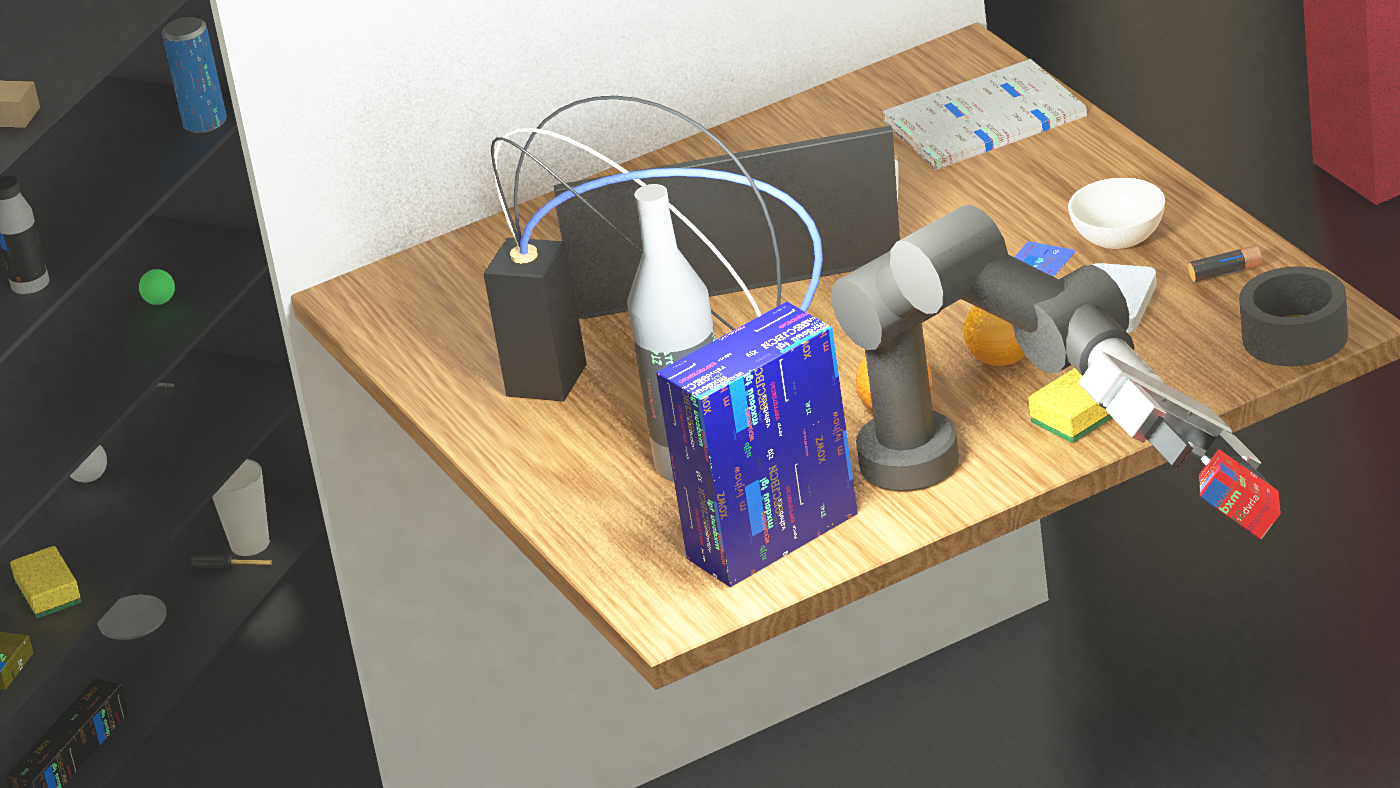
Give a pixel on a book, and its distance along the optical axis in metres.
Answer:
(984,114), 4.606 metres

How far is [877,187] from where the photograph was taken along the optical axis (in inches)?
169.46

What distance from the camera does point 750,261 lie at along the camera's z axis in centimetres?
436.8

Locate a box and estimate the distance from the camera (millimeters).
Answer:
(758, 443), 3943 millimeters

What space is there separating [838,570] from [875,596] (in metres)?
1.115

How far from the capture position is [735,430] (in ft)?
12.854

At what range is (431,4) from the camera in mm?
4438

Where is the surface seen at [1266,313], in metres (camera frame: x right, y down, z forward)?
(0.540, -0.077, 4.162)

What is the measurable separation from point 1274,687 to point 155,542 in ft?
4.384

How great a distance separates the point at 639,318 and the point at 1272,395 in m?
0.611

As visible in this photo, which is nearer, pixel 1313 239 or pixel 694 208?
pixel 694 208

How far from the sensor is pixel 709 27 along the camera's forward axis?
4.621 meters

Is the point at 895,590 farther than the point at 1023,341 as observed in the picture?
Yes

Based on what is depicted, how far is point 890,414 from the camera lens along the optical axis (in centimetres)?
405.6

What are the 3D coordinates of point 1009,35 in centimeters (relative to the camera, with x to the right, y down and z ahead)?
(45.2, -52.3, 637.8)

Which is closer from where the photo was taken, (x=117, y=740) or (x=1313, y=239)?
(x=117, y=740)

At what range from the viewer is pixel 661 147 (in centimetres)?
466.1

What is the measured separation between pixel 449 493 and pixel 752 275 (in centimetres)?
52.2

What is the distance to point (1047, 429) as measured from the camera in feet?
13.551
